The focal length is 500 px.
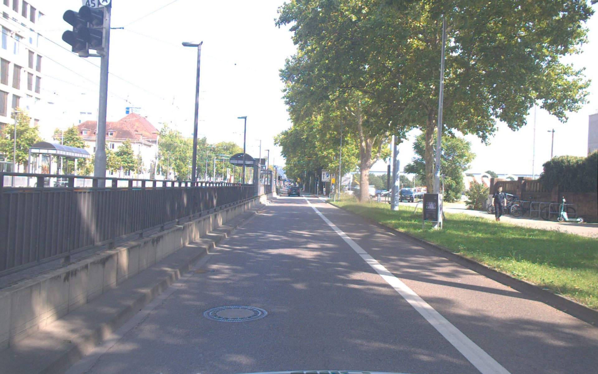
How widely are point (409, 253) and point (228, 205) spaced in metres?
10.4

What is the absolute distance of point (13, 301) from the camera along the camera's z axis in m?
4.15

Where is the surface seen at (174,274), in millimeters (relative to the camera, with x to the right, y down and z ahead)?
(-2087, 1387, 8112)

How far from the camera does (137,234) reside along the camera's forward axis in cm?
832

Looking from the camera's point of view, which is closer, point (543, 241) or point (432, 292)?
point (432, 292)

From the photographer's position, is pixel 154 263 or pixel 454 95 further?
pixel 454 95

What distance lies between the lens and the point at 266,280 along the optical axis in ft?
27.2

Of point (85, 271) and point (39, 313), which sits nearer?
point (39, 313)

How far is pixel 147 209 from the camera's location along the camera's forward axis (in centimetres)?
869

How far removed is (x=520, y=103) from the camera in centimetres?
2289

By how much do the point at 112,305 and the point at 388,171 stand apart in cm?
2868

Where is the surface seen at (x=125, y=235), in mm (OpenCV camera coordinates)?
(-2648, 726, 7460)

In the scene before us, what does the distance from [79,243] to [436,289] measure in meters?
5.00

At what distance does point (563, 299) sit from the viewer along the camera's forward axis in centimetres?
676

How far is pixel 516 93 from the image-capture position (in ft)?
75.0

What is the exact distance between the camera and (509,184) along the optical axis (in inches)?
1441

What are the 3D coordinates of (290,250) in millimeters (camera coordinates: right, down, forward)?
(-322, 1529, 12178)

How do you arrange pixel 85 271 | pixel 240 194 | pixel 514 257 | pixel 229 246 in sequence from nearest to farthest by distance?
pixel 85 271 < pixel 514 257 < pixel 229 246 < pixel 240 194

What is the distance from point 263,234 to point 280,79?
35324mm

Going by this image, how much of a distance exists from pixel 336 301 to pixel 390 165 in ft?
89.2

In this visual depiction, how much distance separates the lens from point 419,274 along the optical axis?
29.4 ft

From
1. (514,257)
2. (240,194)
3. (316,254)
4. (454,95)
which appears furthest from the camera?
(240,194)

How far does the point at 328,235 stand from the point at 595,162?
17341 millimetres
